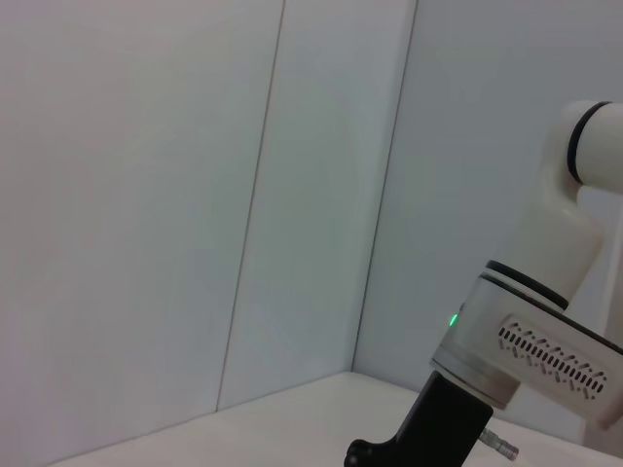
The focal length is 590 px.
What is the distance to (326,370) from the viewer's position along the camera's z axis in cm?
103.3

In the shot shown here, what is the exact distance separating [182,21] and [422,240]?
60.8 centimetres

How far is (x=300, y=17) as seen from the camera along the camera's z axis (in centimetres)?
79.3

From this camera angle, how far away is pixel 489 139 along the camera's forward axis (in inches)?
39.88

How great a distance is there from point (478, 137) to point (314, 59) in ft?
1.133

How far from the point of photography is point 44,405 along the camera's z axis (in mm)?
547

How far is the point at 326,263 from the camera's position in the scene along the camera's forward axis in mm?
969

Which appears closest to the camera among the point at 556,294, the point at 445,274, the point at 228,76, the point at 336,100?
the point at 556,294

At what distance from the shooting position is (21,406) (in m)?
0.527

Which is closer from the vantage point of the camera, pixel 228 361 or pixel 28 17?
pixel 28 17

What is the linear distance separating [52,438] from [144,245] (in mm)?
201

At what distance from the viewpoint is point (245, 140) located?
2.406ft

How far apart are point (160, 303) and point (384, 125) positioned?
578 mm

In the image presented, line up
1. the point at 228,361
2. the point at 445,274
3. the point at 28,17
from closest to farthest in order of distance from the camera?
the point at 28,17 → the point at 228,361 → the point at 445,274

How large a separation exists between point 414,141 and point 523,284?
70.5 cm

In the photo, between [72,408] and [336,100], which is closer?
[72,408]

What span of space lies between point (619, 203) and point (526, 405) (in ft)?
1.155

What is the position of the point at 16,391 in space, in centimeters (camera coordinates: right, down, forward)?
(-25.1, 13.5, 52.0)

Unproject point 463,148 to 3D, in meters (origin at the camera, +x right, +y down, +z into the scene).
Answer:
(0.275, -0.153, 1.033)

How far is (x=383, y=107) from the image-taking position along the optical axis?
1049mm

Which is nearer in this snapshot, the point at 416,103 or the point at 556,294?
the point at 556,294

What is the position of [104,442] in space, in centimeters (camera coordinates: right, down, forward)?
(-20.8, 21.4, 62.0)

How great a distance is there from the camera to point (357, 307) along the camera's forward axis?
110.2 cm
